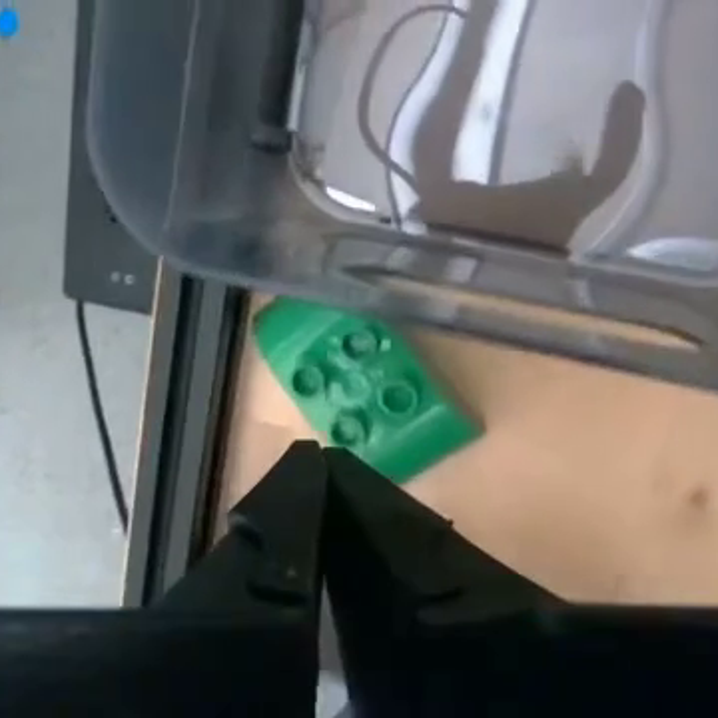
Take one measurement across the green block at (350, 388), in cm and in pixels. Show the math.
Actual span ≈ 3.1 cm
Endpoints: (310, 424), (405, 341)
Span in the image = √((405 − 310)² + (424 − 341)²) = 126 px
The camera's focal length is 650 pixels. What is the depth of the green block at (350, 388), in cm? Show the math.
Depth = focal length × actual span / span in the image = 650 × 3.1 / 126 = 16.0 cm
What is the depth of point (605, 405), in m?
0.16
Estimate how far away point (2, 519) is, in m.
1.36
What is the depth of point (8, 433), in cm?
130.1
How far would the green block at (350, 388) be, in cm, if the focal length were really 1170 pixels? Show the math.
Depth = focal length × actual span / span in the image = 1170 × 3.1 / 126 = 28.8 cm
